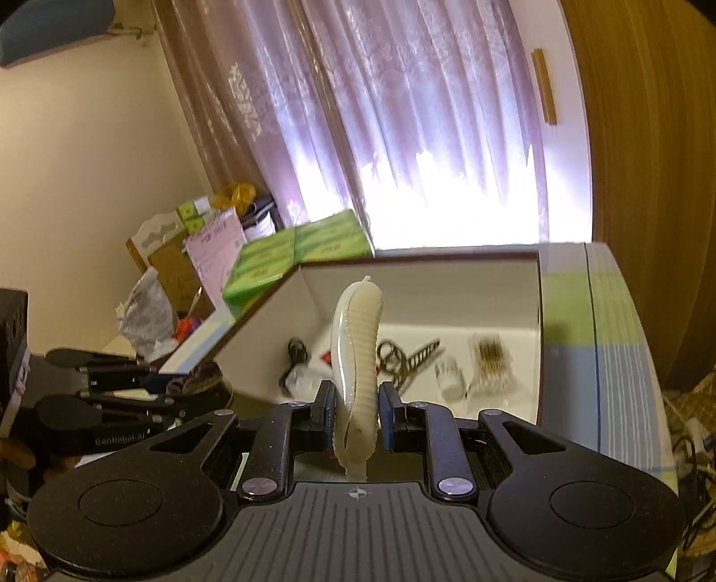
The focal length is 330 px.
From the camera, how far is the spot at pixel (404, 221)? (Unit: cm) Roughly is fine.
158 centimeters
